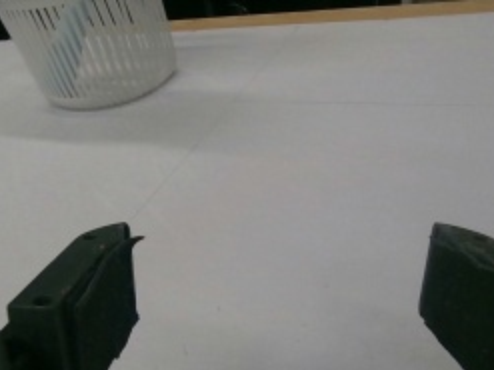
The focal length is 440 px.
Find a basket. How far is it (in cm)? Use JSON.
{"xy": [91, 49], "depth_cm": 31.8}
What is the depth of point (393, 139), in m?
0.25
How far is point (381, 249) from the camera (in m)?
0.19
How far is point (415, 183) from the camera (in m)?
0.22
